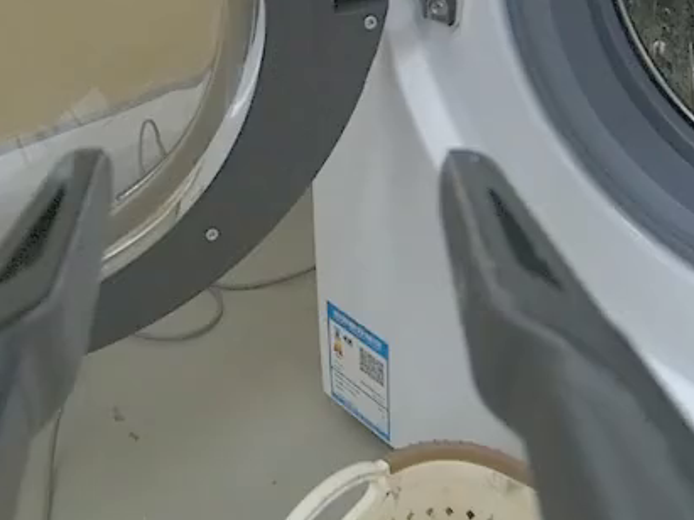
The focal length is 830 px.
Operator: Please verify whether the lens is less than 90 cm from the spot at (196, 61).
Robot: Yep.
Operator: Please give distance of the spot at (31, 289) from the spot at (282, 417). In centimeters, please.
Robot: About 71 cm.
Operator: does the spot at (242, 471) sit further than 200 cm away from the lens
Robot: Nope.
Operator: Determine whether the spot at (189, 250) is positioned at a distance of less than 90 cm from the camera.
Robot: Yep.
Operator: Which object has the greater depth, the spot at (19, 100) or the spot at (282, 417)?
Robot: The spot at (282, 417).
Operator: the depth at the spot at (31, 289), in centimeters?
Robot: About 8 cm.
